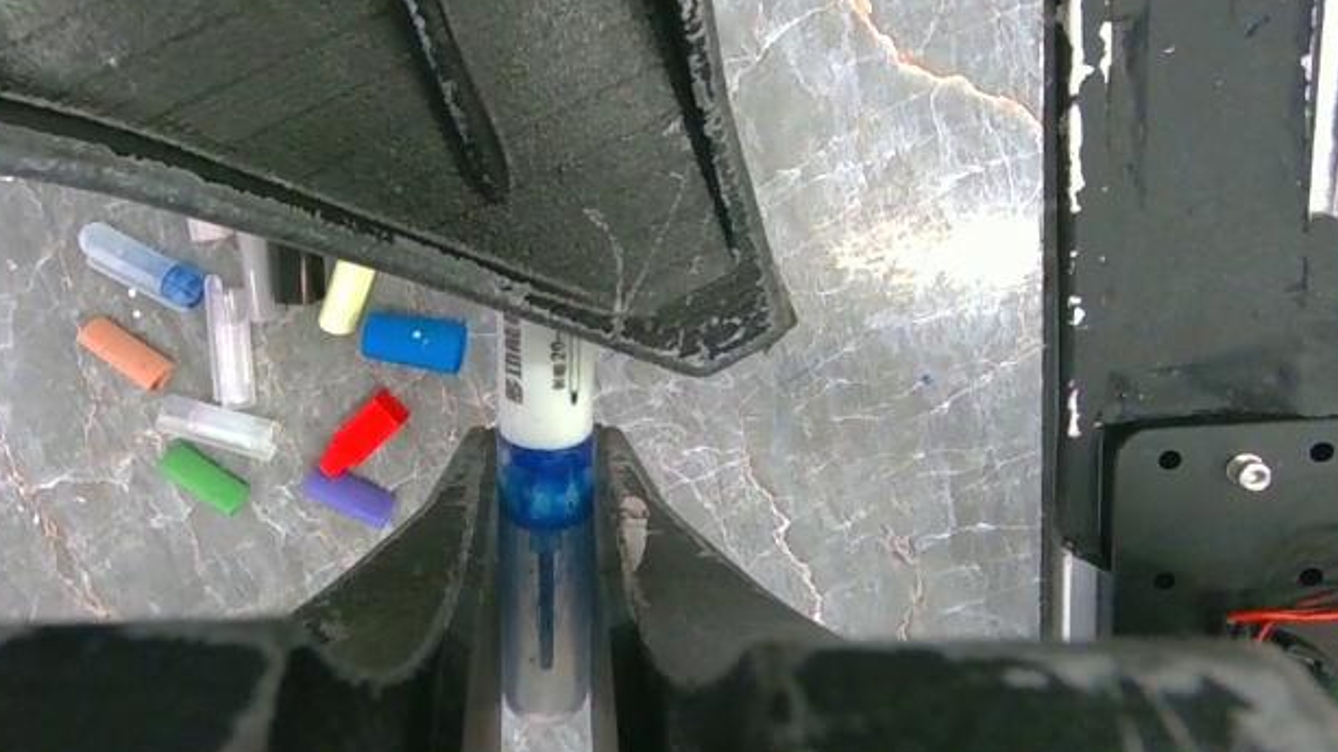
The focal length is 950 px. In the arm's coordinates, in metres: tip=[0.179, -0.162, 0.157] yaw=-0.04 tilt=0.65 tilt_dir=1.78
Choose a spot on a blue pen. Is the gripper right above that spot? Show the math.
Blue pen: pixel (543, 413)
Where the gripper would land: (643, 268)
Gap right in the image ≈ 0.007 m, ignoring height (the point only appears left of the landing spot because of the viewpoint)
Gap up in the image ≈ 0.019 m, ignoring height (the point only appears below the landing spot because of the viewpoint)
Image right, in the arm's axes = (cos(yaw), sin(yaw)) = (cos(-0.04), sin(-0.04)) = (0.999, -0.040)
Image up, in the arm's axes = (-sin(yaw), cos(yaw)) = (0.040, 0.999)
Move = gap right · image right + gap up · image up = 0.007 · (0.999, -0.040) + 0.019 · (0.040, 0.999) = (0.008, 0.019) m
New position = tip + move = (0.179, -0.162) + (0.008, 0.019) = (0.187, -0.143) m
Distance to move = √(0.008² + 0.019²) = 0.021 m
Lined up (within 0.02 m)? 0.021 ≥ 0.02, so no
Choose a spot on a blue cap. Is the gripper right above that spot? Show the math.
Blue cap: pixel (408, 338)
Where the gripper would land: (643, 268)
Gap right in the image ≈ -0.071 m
Gap up in the image ≈ -0.021 m
Image right, in the arm's axes = (cos(yaw), sin(yaw)) = (cos(-0.04), sin(-0.04)) = (0.999, -0.040)
Image up, in the arm's axes = (-sin(yaw), cos(yaw)) = (0.040, 0.999)
Move = gap right · image right + gap up · image up = -0.071 · (0.999, -0.040) + (-0.021) · (0.040, 0.999) = (-0.072, -0.018) m
New position = tip + move = (0.179, -0.162) + (-0.072, -0.018) = (0.107, -0.180) m
Distance to move = √((-0.072)² + (-0.018)²) = 0.074 m
Lined up (within 0.02 m)? 0.074 ≥ 0.02, so no
